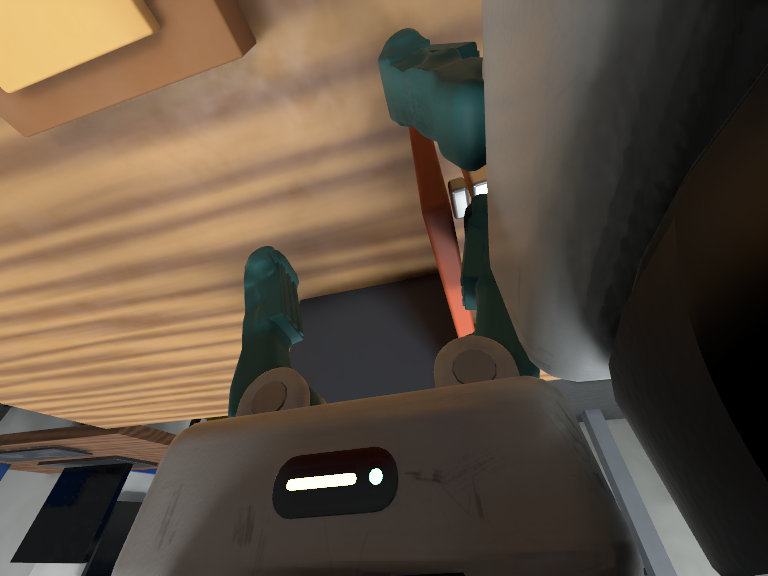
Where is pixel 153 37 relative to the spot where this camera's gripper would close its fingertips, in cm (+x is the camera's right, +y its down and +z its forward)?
(-12.8, -12.5, 4.5)

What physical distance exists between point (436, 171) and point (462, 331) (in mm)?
88

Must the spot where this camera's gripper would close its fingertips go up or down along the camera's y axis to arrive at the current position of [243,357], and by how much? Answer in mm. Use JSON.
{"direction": "down", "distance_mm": 40}

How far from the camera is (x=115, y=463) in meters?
1.87

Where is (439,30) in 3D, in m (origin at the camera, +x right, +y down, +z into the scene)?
(0.037, -0.171, 0.193)

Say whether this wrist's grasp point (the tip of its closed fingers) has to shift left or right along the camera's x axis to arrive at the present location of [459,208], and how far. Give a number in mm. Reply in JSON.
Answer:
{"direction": "right", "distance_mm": 40}

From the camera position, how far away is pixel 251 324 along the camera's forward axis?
0.312ft

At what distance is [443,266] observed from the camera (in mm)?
120

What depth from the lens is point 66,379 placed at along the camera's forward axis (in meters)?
0.63

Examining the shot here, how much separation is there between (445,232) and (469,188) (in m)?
0.05

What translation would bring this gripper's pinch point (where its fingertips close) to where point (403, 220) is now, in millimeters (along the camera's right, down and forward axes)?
(25, -54, 192)

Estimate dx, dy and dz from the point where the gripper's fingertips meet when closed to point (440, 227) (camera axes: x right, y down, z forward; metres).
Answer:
(0.024, -0.002, -0.018)

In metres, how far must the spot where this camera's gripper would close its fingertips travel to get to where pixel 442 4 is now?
0.18

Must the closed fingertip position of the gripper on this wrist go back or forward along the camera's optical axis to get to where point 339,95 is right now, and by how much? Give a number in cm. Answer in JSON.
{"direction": "forward", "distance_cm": 10.0}

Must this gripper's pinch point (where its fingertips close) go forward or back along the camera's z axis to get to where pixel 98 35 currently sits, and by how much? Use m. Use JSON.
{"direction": "forward", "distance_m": 0.035}

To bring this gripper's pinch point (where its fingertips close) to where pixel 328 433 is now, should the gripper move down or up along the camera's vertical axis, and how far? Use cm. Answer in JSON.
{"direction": "down", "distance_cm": 4.3}

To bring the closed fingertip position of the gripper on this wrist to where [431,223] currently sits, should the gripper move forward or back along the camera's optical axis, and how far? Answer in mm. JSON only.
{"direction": "back", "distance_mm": 19}

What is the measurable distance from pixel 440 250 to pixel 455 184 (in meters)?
0.04

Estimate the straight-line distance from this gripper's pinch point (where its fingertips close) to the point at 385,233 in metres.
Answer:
0.21

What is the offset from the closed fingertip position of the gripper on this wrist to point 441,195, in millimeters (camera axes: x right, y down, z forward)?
(24, -13, -21)
